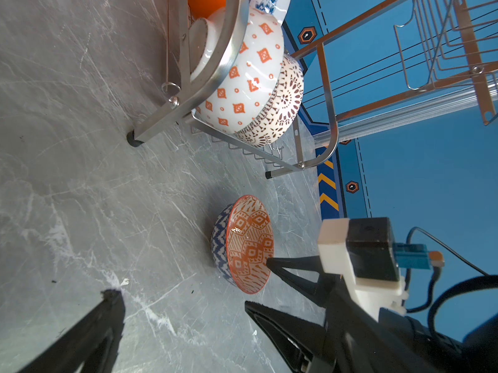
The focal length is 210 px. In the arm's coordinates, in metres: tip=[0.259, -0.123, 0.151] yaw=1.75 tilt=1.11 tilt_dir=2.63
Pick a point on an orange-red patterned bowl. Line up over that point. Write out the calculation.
Orange-red patterned bowl: pixel (242, 240)
Going straight down, the gripper lands at: (91, 280)
Gap right in the image: about 0.190 m
Gap up in the image: about 0.038 m
Image right, in the arm's axes = (cos(yaw), sin(yaw)) = (cos(1.75), sin(1.75)) = (-0.178, 0.984)
Image up, in the arm's axes = (-sin(yaw), cos(yaw)) = (-0.984, -0.178)
Move = gap right * image right + gap up * image up = 0.190 * (-0.178, 0.984) + 0.038 * (-0.984, -0.178) = (-0.071, 0.180) m
New position = tip + move = (0.259, -0.123) + (-0.071, 0.180) = (0.188, 0.057) m
Distance to move = sqrt((-0.071)^2 + 0.180^2) = 0.193 m
Lined up before the move (within 0.02 m)? 0.193 >= 0.02, so no
